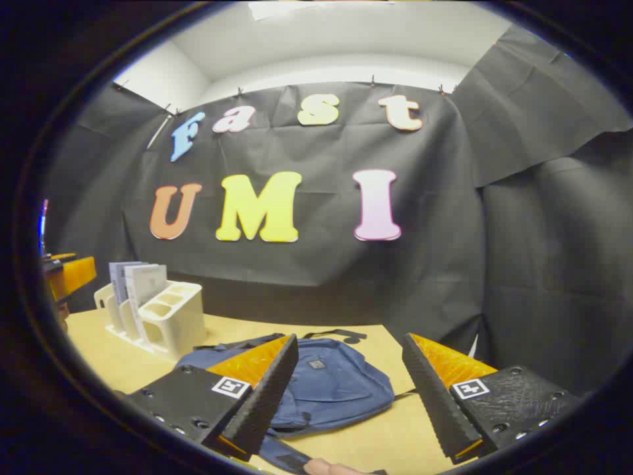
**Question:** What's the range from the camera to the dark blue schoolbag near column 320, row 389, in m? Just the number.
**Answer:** 0.313

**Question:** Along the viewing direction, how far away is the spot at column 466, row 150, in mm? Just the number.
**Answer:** 683

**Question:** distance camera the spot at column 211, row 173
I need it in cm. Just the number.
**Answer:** 87.0

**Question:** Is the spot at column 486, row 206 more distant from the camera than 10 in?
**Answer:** Yes.

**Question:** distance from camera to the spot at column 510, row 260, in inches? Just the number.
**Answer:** 18.9

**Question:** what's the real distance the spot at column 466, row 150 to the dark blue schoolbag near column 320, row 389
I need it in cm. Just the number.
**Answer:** 103.9

